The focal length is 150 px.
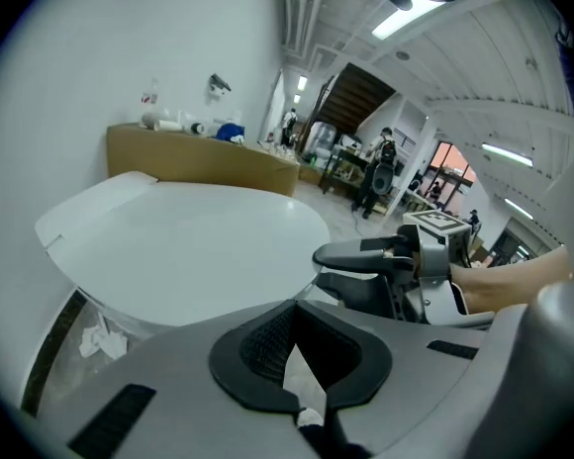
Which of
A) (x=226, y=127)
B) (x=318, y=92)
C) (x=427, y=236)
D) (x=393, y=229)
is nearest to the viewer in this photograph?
(x=427, y=236)

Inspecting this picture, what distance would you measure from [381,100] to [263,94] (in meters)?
2.72

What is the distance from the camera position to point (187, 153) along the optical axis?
15.25 inches

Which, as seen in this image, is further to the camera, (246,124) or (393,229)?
(393,229)

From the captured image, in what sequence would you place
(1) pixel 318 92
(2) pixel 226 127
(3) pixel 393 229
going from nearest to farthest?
(2) pixel 226 127 → (3) pixel 393 229 → (1) pixel 318 92

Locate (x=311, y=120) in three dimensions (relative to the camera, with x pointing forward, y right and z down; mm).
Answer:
(3726, 682, -3167)

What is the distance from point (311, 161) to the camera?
3.24 m

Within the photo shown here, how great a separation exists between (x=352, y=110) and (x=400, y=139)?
5.812ft

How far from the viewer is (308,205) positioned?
2.00 metres

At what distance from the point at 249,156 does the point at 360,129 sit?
15.353 ft

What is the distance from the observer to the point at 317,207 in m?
2.05

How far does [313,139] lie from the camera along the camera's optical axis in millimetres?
3374

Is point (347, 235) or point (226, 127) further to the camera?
point (347, 235)

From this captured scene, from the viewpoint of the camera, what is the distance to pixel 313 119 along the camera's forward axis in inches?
145.39

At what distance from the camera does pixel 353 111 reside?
319.3 centimetres

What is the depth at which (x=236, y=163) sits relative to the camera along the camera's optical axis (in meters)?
0.41

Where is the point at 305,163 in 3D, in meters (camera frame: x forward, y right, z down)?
(3.146, 0.401, -1.464)

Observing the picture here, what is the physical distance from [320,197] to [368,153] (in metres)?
1.14

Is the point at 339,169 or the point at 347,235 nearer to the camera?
the point at 347,235

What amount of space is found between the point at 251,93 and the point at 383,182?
235.3 centimetres

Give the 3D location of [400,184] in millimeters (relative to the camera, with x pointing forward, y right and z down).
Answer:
(2739, 2484, -990)

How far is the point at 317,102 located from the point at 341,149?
8.227 ft

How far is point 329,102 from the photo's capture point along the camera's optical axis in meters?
3.17
